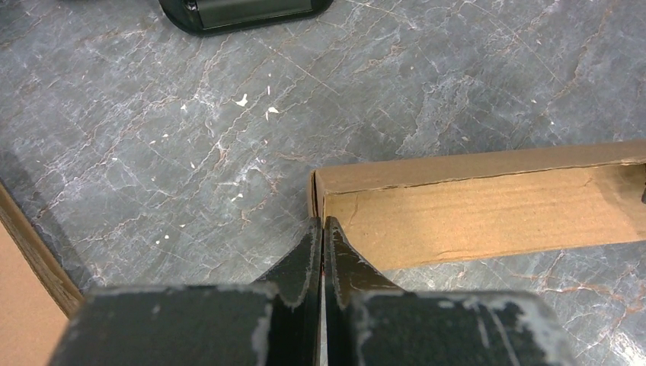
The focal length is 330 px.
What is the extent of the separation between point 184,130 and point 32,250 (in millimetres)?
125

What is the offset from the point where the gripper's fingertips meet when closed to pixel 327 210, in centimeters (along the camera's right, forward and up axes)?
(0.2, 0.6, 0.6)

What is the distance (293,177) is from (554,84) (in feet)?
0.79

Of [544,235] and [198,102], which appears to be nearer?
[544,235]

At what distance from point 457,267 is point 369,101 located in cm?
14.8

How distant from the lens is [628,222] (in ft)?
0.57

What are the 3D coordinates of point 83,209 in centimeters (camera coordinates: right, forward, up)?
(-18.0, 24.0, -1.9)

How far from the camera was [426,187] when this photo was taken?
164 millimetres

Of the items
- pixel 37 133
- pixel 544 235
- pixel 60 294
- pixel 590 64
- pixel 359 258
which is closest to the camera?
pixel 359 258

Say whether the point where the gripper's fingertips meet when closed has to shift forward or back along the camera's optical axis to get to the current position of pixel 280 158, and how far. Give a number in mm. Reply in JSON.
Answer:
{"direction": "forward", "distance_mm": 107}

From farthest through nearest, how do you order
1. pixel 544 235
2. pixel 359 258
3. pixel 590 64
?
1. pixel 590 64
2. pixel 544 235
3. pixel 359 258

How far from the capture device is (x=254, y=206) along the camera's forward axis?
0.25 m

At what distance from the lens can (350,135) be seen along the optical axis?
0.26 metres

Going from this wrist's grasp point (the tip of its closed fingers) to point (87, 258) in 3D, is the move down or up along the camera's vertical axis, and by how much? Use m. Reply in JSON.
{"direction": "down", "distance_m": 0.035}

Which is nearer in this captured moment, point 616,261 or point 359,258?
point 359,258

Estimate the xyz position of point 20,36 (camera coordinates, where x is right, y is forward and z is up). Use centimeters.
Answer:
(-24.3, 25.9, 11.7)

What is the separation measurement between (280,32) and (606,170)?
24.5 centimetres

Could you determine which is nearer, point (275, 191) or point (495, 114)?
point (275, 191)

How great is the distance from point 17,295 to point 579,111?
0.44m

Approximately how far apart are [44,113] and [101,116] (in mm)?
42

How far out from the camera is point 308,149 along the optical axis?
25.9 cm

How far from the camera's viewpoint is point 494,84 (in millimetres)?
281

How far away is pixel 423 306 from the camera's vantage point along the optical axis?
0.03 m

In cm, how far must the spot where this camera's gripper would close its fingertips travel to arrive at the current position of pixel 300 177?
11.1

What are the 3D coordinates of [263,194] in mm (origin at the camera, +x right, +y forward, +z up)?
(-49, 251, -8)

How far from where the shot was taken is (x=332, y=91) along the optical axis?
269mm

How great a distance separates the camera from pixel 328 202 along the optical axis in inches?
6.08
